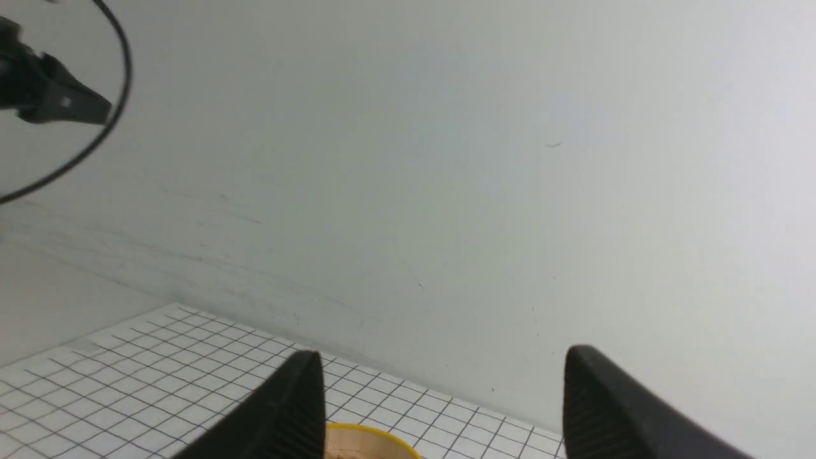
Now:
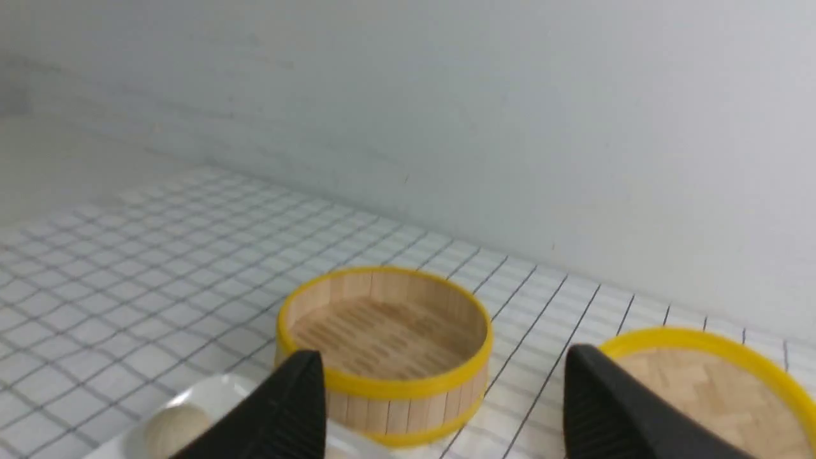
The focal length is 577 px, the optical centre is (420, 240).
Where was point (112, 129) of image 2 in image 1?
[87, 258]
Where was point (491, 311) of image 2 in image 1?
[433, 458]
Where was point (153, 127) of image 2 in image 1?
[127, 259]
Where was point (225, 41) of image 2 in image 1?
[201, 192]
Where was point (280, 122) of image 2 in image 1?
[249, 264]
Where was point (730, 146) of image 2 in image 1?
[633, 316]
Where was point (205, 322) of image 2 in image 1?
out of view
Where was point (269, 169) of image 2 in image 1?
[237, 305]
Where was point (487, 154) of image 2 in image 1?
[433, 306]
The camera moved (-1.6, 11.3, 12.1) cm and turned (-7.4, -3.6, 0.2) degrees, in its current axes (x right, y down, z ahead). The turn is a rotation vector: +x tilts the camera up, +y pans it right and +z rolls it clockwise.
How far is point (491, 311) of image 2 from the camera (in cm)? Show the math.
Match in image 1: (433, 458)
Lens distortion: small
With the camera's turn undone = (433, 458) rotated by (7.4, 3.6, -0.2) degrees = (469, 377)
Parallax in y = 377 - 311 = 66 px
Pixels from centre = 377 - 240 = 137 px
Depth = (focal length * move down - pixels from centre * move ahead) / parallax = (577 * 11.3 - 137 * 12.1) / 66 = (6520.1 - 1657.7) / 66 = 4862.4 / 66 = 73.7 cm
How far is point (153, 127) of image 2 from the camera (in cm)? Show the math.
Match in image 1: (127, 259)
Lens distortion: small
With the camera's turn undone = (127, 259) rotated by (7.4, 3.6, -0.2) degrees = (170, 186)
Parallax in y = 186 - 127 = 59 px
Pixels from centre = 186 - 240 = -54 px
Depth = (focal length * move down - pixels from centre * move ahead) / parallax = (577 * 11.3 - (-54) * 12.1) / 59 = (6520.1 - (-653.4)) / 59 = 7173.5 / 59 = 121.6 cm
